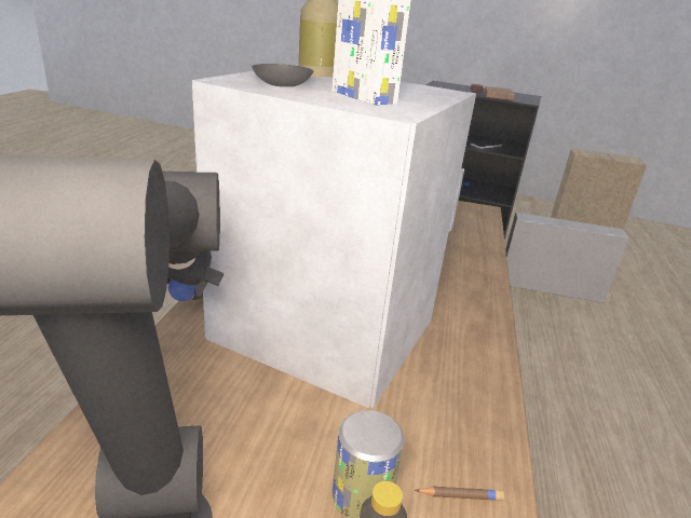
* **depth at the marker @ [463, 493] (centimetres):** 63.0
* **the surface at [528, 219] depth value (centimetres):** 255.6
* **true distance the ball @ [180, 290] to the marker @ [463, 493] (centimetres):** 45.7
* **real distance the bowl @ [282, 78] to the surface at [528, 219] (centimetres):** 213.3
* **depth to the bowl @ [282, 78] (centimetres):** 66.9
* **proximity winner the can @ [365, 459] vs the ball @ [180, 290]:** can
